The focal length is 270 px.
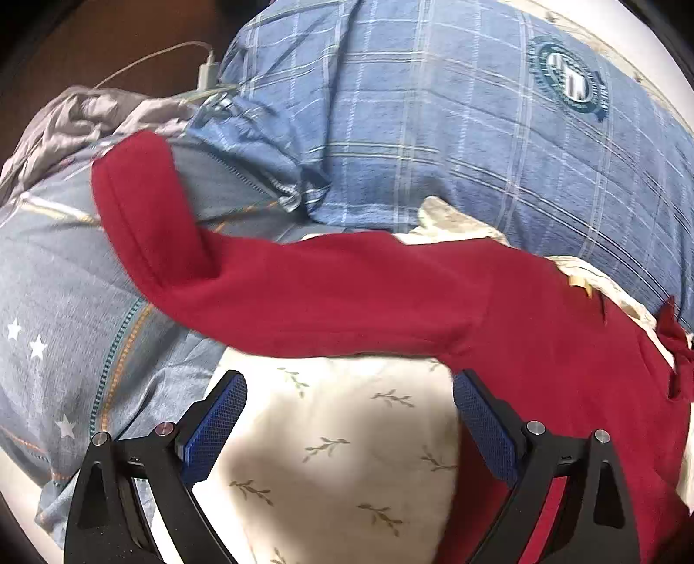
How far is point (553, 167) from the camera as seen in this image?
0.752 feet

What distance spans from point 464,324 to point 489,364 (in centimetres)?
3.3

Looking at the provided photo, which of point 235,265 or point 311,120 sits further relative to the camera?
point 311,120

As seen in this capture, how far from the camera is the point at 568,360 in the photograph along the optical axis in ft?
0.481

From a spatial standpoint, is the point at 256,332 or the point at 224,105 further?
the point at 224,105

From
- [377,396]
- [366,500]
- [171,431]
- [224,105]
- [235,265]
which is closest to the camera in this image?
[171,431]

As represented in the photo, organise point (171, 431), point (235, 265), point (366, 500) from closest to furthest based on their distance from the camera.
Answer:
point (171, 431), point (366, 500), point (235, 265)

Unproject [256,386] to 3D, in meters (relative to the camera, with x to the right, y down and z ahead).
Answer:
(-0.053, 0.061, 0.145)

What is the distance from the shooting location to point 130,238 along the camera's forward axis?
14.8 cm

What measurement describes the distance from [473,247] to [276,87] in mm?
305

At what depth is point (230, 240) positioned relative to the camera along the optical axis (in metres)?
0.215

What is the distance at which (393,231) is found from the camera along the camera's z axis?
306 mm

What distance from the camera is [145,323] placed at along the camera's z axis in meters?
0.148

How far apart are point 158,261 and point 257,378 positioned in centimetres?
11.0

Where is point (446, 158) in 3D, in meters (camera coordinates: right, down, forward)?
(0.108, -0.135, 0.261)

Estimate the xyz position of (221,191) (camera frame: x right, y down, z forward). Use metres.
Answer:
(-0.123, -0.090, 0.238)

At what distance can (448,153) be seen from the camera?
0.259 m

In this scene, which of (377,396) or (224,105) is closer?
(377,396)

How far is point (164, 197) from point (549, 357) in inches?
12.28

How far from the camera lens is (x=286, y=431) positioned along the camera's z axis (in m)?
0.125

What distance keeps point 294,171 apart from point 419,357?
23.3cm

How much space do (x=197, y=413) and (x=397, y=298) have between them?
0.141 m

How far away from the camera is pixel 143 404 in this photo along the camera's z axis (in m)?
0.129
